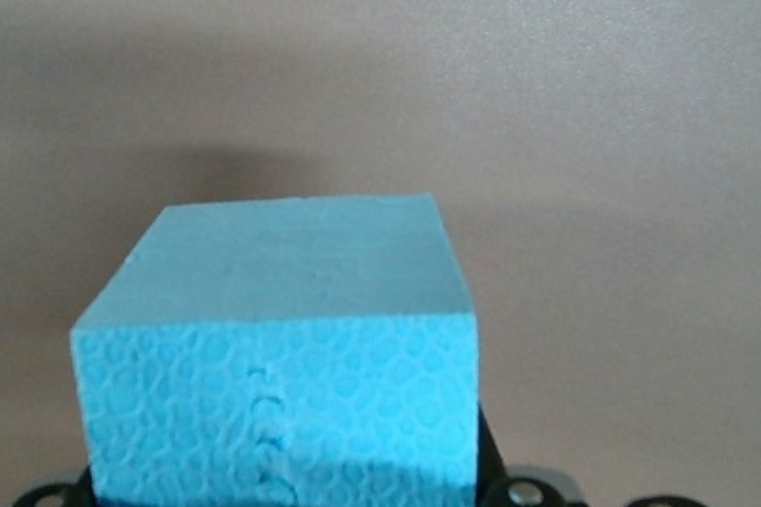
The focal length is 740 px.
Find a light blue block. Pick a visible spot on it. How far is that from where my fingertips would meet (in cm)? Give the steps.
Where the fingertips would meet: pixel (307, 418), depth ≈ 16.4 cm
Light blue block: pixel (277, 355), depth ≈ 10.6 cm
Ahead = object depth - fingertip depth = 10.6 - 16.4 = -5.8 cm
Right of the fingertips ≈ 0.0 cm
Down from the fingertips ≈ -3.0 cm
Total distance = √(ahead² + right² + down²) = √((-5.8)² + 0.0² + (-3.0)²) = 6.5 cm
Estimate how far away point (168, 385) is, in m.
0.107
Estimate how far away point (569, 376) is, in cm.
26.9
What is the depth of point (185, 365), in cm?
10.6
